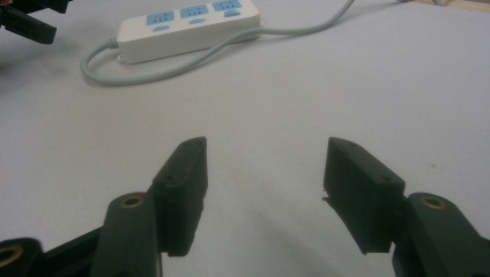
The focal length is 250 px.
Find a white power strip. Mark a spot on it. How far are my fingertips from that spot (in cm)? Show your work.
Where the fingertips would meet: pixel (264, 153), depth ≈ 11.2 cm
White power strip: pixel (157, 36), depth ≈ 27.6 cm
Forward = object depth - fingertip depth = 27.6 - 11.2 = 16.4 cm
Right of the fingertips ≈ -10.5 cm
Down from the fingertips ≈ -11.9 cm
Total distance = √(forward² + right² + down²) = √(16.4² + (-10.5)² + (-11.9)²) = 22.8 cm
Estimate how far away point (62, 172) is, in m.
0.19
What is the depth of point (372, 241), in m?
0.07
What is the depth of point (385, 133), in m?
0.19
